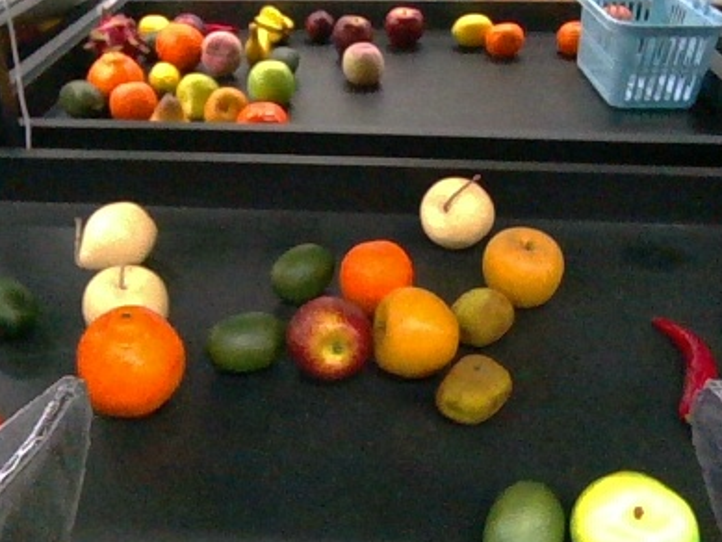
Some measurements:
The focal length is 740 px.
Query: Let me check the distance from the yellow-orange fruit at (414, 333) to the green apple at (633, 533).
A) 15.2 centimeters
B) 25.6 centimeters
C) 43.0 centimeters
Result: B) 25.6 centimeters
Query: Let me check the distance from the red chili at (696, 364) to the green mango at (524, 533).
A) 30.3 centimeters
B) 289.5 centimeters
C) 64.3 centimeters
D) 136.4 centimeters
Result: A) 30.3 centimeters
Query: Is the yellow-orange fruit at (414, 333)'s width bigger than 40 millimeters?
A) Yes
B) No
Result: A) Yes
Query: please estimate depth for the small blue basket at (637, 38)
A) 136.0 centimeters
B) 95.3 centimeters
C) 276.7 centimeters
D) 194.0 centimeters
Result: A) 136.0 centimeters
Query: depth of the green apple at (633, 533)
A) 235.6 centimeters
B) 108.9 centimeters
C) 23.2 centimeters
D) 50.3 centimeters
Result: D) 50.3 centimeters
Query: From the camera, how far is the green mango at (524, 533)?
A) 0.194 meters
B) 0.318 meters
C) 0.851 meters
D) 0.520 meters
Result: D) 0.520 meters
